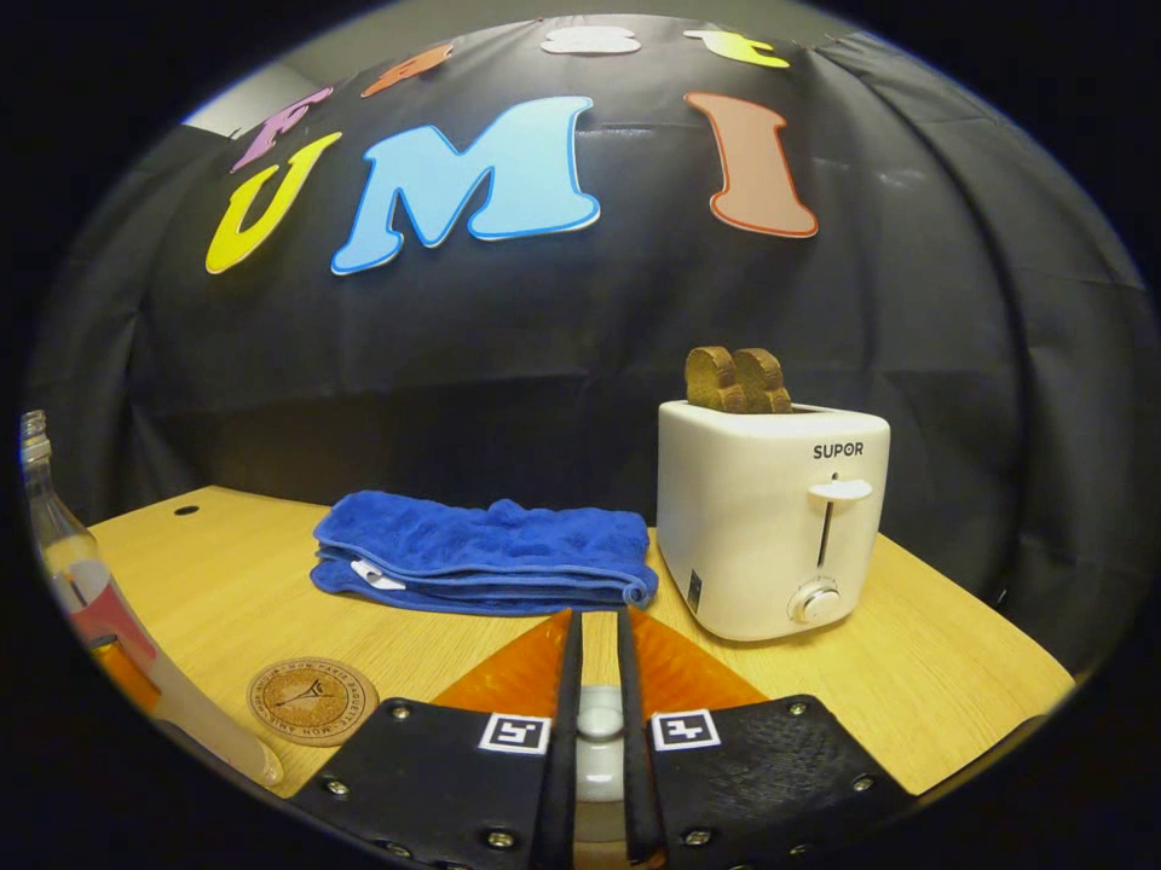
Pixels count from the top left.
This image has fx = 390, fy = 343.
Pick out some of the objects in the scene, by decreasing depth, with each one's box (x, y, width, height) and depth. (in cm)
blue towel: [311, 491, 346, 125], 30.2 cm
brown bread slice: [685, 347, 61, 66], 27.9 cm
brown bread slice: [733, 348, 59, 65], 27.3 cm
white toaster: [657, 400, 233, 240], 19.3 cm

